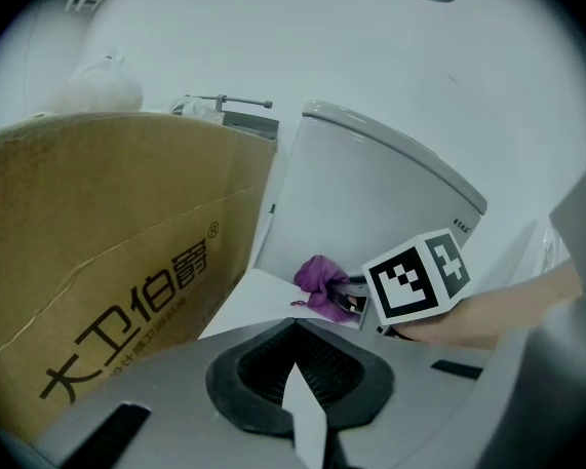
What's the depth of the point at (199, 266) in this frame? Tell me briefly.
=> About 27.7 cm.
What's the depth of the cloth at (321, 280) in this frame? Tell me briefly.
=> About 22.9 cm.
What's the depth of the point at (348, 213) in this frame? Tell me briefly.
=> About 23.5 cm.
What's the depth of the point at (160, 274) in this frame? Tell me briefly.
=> About 18.3 cm.
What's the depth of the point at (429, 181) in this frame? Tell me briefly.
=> About 17.9 cm.
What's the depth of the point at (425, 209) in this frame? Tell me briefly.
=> About 19.7 cm.
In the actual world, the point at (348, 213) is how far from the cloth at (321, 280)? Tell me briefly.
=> Best guess: 11.2 cm.
